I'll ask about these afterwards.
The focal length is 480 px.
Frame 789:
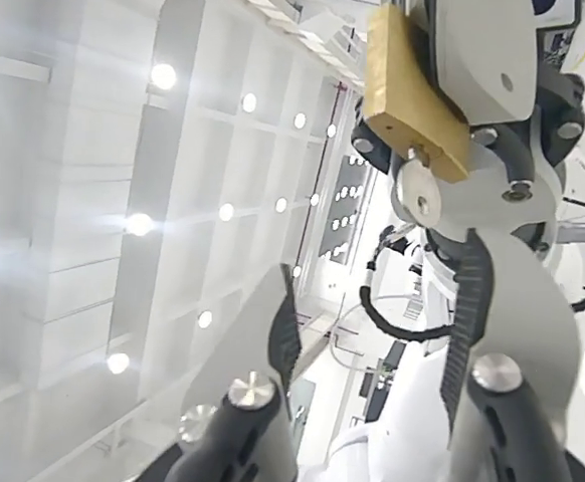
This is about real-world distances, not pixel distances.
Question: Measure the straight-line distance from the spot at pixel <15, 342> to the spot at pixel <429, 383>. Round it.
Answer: about 497 centimeters

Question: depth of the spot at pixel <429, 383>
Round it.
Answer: about 43 centimeters

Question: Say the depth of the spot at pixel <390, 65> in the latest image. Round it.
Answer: about 17 centimeters

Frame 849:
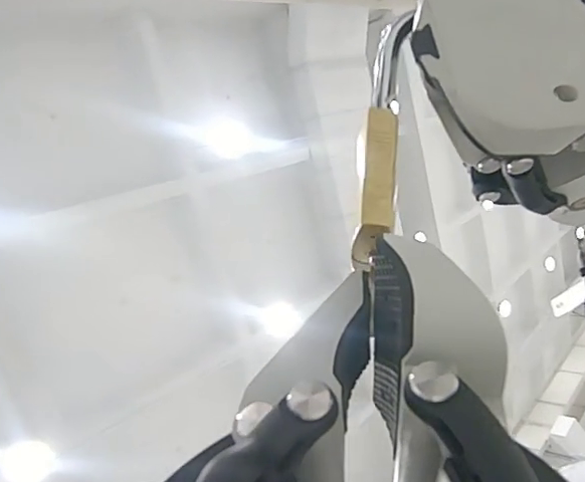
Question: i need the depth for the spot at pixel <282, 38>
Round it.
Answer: about 375 centimeters

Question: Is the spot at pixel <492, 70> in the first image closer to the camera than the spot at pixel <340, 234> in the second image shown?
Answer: yes

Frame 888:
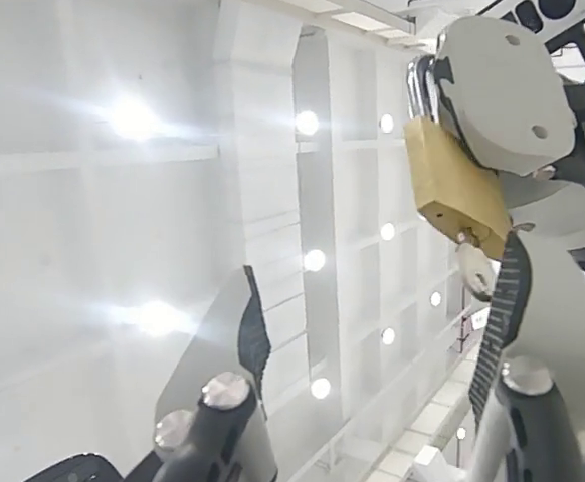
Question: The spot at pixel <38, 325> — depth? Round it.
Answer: about 316 centimeters

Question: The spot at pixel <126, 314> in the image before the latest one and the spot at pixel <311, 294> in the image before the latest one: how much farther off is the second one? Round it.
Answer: about 97 centimeters

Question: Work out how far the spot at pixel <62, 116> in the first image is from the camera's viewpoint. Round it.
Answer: about 411 centimeters

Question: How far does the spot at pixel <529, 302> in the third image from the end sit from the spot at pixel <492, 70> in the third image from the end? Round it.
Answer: about 10 centimeters

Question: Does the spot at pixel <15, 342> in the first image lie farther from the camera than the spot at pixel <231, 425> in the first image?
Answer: yes

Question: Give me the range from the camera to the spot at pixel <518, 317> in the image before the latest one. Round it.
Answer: about 552 centimeters

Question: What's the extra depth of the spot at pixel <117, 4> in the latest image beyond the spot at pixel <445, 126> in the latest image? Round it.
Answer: about 318 centimeters

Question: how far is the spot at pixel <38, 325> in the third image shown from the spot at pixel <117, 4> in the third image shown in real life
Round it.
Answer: about 215 centimeters

